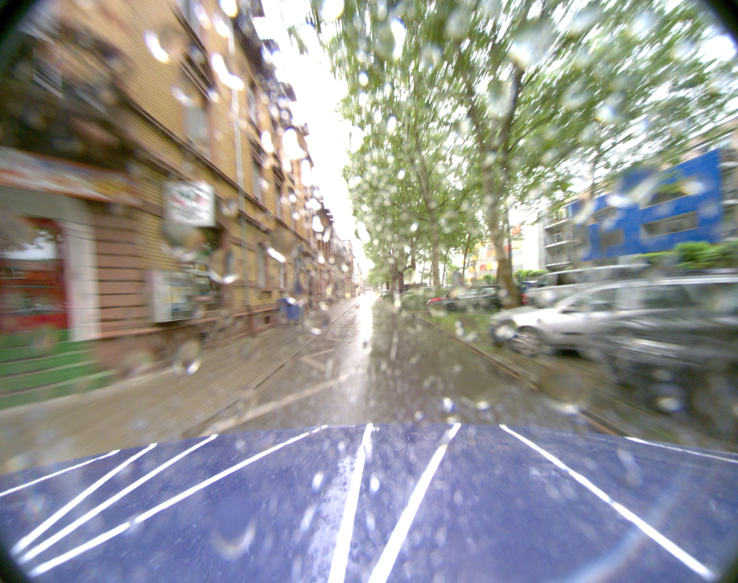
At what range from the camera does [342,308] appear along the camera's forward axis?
2309 cm

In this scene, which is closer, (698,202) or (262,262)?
(262,262)

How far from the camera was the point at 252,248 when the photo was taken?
9.80 m

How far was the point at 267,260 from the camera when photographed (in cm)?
1122

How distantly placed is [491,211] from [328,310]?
15.5 meters

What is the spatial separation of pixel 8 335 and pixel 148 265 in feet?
7.38

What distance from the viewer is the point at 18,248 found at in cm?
444

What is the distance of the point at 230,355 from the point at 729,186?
3475cm

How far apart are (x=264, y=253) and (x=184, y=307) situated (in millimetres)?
5945

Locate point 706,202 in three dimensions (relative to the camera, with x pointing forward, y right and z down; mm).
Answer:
(19720, 25545, -6975)

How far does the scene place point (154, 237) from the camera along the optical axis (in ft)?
17.4

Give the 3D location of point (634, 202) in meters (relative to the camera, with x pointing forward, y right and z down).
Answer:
(24.99, 25.50, -8.83)

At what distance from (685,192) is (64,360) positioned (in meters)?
36.0

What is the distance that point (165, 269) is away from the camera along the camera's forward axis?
5.52 metres

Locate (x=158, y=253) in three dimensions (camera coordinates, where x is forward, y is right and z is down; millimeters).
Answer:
(5379, -4409, -843)

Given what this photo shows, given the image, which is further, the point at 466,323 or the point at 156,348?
the point at 466,323

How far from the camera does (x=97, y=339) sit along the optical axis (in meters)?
4.39

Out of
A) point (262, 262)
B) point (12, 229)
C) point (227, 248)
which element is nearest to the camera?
point (12, 229)

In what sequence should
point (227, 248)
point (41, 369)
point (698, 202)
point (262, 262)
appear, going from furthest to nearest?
point (698, 202) → point (262, 262) → point (227, 248) → point (41, 369)

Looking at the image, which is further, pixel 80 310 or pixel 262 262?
pixel 262 262

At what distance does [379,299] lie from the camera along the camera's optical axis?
22.2m

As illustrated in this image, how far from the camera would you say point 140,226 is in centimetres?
503

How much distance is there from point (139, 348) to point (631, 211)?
37.3m
